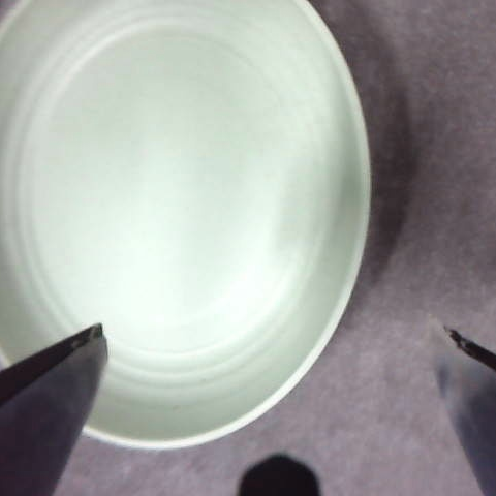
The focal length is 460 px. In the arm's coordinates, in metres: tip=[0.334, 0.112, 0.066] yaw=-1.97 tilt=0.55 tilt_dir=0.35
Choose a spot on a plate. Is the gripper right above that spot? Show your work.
Plate: at (161, 155)
Going straight down, the gripper lands at: (308, 321)
Error right in the image ≈ -0.068 m
Error up in the image ≈ 0.066 m
Image right, in the arm's axes = (cos(yaw), sin(yaw)) = (cos(-1.97), sin(-1.97)) = (-0.389, -0.921)
Image up, in the arm's axes = (-sin(yaw), cos(yaw)) = (0.921, -0.389)
Move = error right × image right + error up × image up = -0.068 × (-0.389, -0.921) + 0.066 × (0.921, -0.389) = (0.087, 0.037) m
Target = tip + move = (0.334, 0.112) + (0.087, 0.037) = (0.421, 0.149) m
Length of the move = √(0.087² + 0.037²) = 0.095 m
Lined up (within 0.02 m)? 0.095 ≥ 0.02, so no
